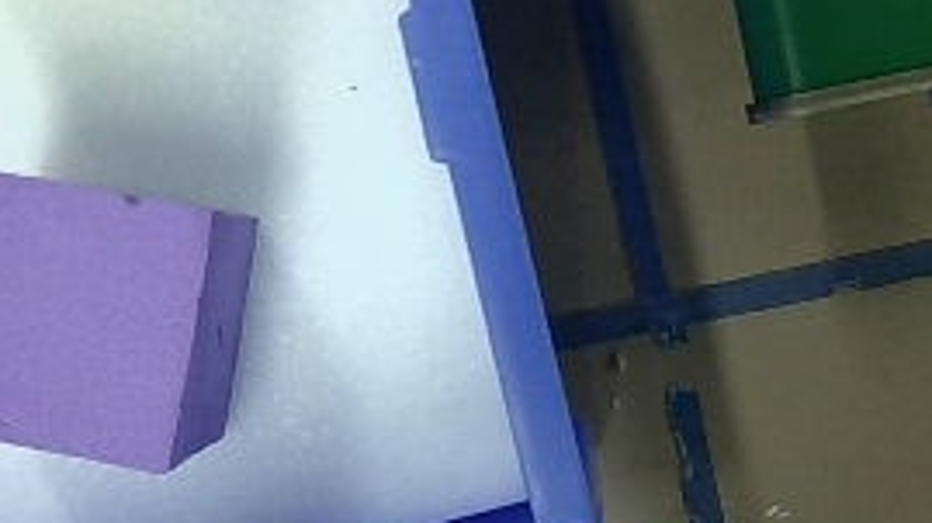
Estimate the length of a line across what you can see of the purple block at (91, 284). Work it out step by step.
Real span ≈ 5.9 cm
Edge pixels: (62, 454), (108, 191)
Span in pixels = √((108 - 62)² + (454 - 191)²) = 267 px
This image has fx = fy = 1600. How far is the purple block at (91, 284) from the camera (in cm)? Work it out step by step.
Distance = focal length · real span / span in pixels = 1600 · 5.9 / 267 = 35.4 cm
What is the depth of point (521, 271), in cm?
31.7
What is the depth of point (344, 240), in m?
0.411
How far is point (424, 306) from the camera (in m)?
0.411
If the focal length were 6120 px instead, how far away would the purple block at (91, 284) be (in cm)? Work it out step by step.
Distance = focal length · real span / span in pixels = 6120 · 5.9 / 267 = 135.2 cm
